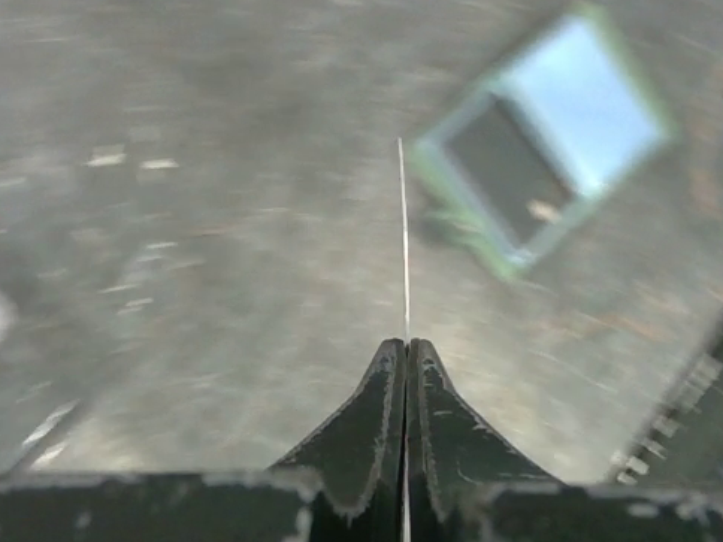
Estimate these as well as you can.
> How far does the spot at pixel (653, 424) lie from the point of view of this shot, in inches?
About 16.6 in from the camera.
> Give me the depth of the spot at pixel (535, 109). I need it in inches.
Close to 15.6 in.
> Distance from camera to the spot at pixel (150, 64): does it exceed 20 in? Answer yes or no.
No.
> Find the distance between the spot at pixel (230, 233) and the camera. I need it in inches.
Its depth is about 14.0 in.
> Length of the straight line joining the spot at pixel (534, 81) and the spot at pixel (653, 424), in inches?
~9.5 in
> please estimate depth for the spot at pixel (335, 366)
I need it in inches.
Somewhere near 14.5 in.
